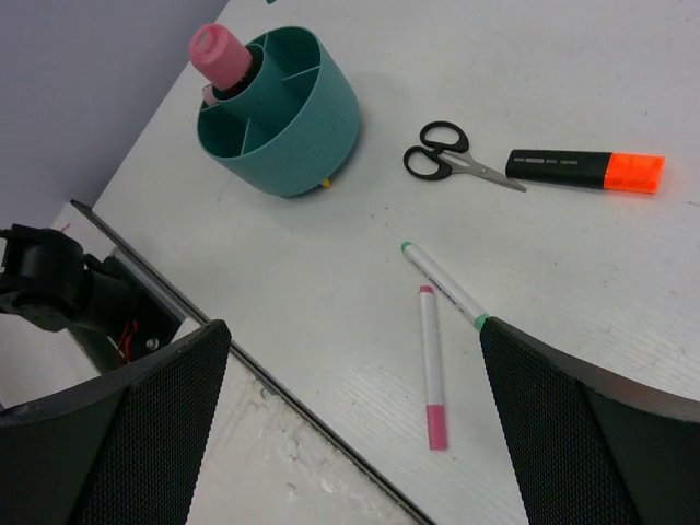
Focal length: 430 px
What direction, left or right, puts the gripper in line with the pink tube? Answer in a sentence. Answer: The answer is left.
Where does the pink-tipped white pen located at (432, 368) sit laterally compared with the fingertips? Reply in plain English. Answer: Roughly 5.7 cm to the right for the pink-tipped white pen located at (432, 368).
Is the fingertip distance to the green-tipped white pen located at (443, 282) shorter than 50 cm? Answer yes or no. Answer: Yes
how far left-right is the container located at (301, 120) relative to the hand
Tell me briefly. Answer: Around 4.7 cm to the left.
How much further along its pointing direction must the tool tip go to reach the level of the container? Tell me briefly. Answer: Approximately 24.5 cm.
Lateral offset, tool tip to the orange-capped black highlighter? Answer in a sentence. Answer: I'd say 16.6 cm to the right.
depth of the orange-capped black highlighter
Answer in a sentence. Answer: I'd say 30.9 cm.
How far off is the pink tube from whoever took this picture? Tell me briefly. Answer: Close to 34.5 cm.
